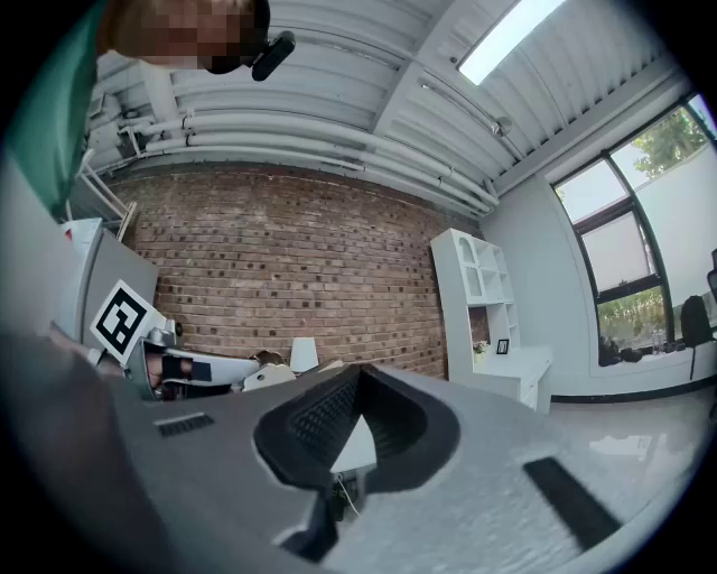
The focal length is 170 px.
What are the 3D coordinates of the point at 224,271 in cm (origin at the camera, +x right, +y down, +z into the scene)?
(-87.1, -7.2, 91.0)

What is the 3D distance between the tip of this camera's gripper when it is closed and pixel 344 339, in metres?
1.027

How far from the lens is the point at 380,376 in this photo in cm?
9.1

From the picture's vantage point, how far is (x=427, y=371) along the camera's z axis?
1232mm

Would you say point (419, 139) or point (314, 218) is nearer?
point (314, 218)

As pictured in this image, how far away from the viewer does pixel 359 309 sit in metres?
1.171

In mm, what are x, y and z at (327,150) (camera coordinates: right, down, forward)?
(-273, -1086, 1167)

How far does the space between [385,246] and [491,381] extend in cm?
129.6

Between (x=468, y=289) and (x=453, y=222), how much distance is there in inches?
45.22

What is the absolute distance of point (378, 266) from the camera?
4.346 feet

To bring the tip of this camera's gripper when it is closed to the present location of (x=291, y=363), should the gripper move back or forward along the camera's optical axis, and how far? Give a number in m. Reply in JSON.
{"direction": "forward", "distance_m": 0.691}

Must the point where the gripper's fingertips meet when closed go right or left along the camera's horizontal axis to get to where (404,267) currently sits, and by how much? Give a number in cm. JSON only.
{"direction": "right", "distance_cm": 38.5}

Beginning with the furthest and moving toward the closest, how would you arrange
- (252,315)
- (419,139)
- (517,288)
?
(517,288), (419,139), (252,315)

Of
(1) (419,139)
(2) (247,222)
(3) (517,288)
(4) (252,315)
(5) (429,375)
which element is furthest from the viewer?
(3) (517,288)

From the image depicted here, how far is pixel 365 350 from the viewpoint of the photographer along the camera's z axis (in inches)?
43.67

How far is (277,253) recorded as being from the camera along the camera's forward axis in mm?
1066

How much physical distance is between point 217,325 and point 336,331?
744 mm

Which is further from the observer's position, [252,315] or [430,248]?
[430,248]

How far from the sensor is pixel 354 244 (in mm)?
1301

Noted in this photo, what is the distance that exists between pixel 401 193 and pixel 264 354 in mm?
1950

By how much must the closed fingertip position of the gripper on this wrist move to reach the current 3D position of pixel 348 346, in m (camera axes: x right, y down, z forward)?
(-0.072, 0.368, 0.968)

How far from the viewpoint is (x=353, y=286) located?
1.202m

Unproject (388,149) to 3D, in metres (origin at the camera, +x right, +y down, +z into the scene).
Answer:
(0.229, -1.123, 1.197)

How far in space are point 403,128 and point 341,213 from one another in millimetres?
1113

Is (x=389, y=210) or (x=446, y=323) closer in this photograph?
(x=446, y=323)

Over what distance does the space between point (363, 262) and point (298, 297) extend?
0.543 metres

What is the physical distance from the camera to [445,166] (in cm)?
137.0
